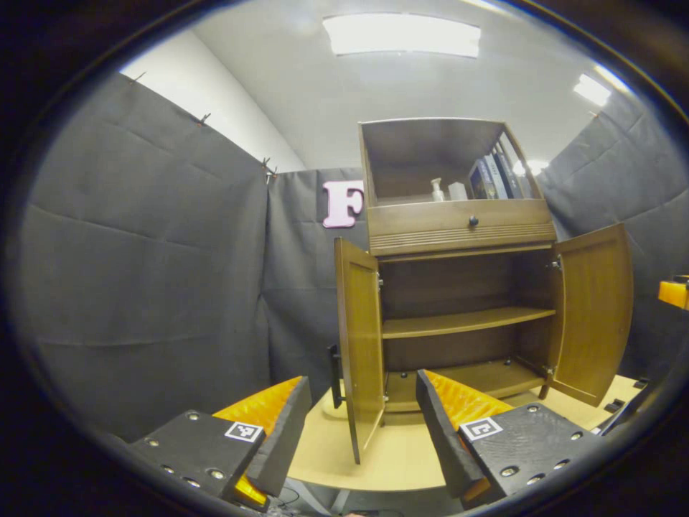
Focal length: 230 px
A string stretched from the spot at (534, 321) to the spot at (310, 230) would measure 50 inches.
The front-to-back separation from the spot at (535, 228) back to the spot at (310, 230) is 33 inches.
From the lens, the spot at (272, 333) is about 46 inches away.
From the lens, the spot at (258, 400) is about 4 inches away.
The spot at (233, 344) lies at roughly 35 inches from the camera.
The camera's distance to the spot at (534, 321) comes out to 25 inches.
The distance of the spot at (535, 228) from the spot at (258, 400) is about 31 inches.
